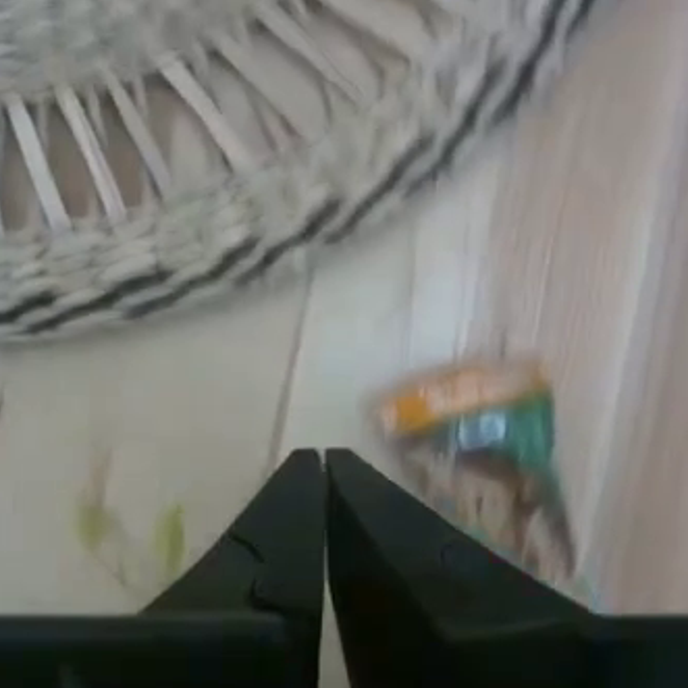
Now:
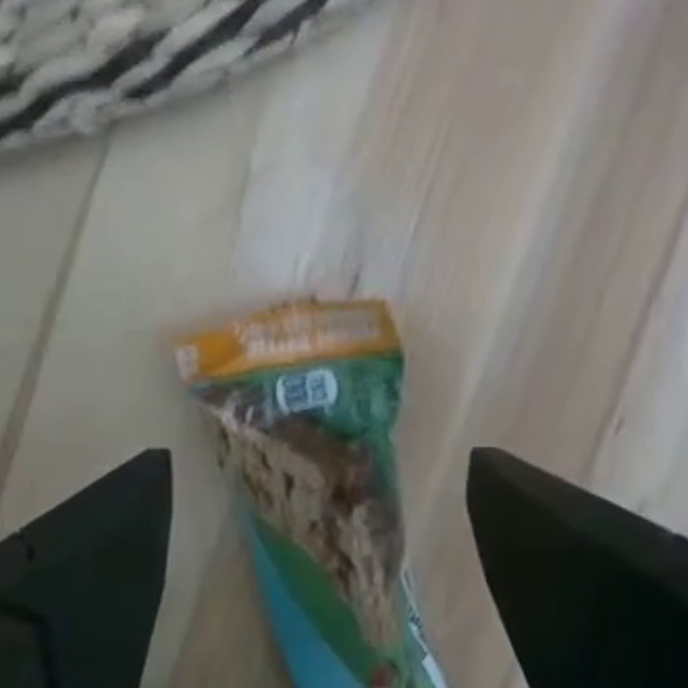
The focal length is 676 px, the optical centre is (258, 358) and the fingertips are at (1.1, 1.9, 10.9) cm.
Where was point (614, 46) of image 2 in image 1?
[679, 141]
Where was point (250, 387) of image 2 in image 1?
[438, 434]
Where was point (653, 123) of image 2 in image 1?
out of view
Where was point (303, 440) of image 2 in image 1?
[484, 469]
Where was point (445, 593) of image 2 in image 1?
[621, 582]
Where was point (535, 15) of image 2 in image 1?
[612, 130]
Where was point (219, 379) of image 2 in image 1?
[414, 430]
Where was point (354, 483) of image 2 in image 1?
[529, 495]
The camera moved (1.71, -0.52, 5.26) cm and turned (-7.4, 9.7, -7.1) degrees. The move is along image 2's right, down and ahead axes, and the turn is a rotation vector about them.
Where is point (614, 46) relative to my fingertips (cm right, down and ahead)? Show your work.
Match in image 1: (679, 141)
Lens distortion: small
With the camera's turn undone = (679, 141) rotated by (7.4, -9.7, 7.1) degrees = (575, 110)
Shift in y = 110 - 46 = 64 px
Pixels from centre = 110 - 358 = -248 px
Depth = (focal length * move down - pixels from centre * move ahead) / shift = (676 * (-0.52) - (-248) * 5.26) / 64 = (-351.52 - (-1304.48)) / 64 = 952.96 / 64 = 14.9 cm
Right of the camera = (x - centre x) * depth / focal length = (614 - 258) * 14.9 / 676 = 7.8 cm
Down from the camera = (y - centre y) * depth / focal length = (46 - 358) * 14.9 / 676 = -6.9 cm
From the fingertips = (right, down, depth) - fingertips = (7.8, -6.9, 14.9) - (1.1, 1.9, 10.9) = (6.7, -8.8, 4.0) cm
Between the fingers? no
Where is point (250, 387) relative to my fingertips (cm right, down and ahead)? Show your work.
Match in image 1: (438, 434)
Lens distortion: small
With the camera's turn undone = (438, 434) rotated by (7.4, -9.7, 7.1) degrees = (314, 359)
Shift in x = 314 - 250 = 64 px
Pixels from centre = 314 - 258 = 56 px
Depth = (focal length * move right - pixels from centre * move ahead) / shift = (676 * 1.71 - 56 * 5.26) / 64 = (1155.96 - 294.56) / 64 = 861.4 / 64 = 13.5 cm
Right of the camera = (x - centre x) * depth / focal length = (250 - 258) * 13.5 / 676 = -0.2 cm
Down from the camera = (y - centre y) * depth / focal length = (387 - 358) * 13.5 / 676 = 0.6 cm
From the fingertips = (right, down, depth) - fingertips = (-0.2, 0.6, 13.5) - (1.1, 1.9, 10.9) = (-1.3, -1.3, 2.6) cm
Between the fingers? no
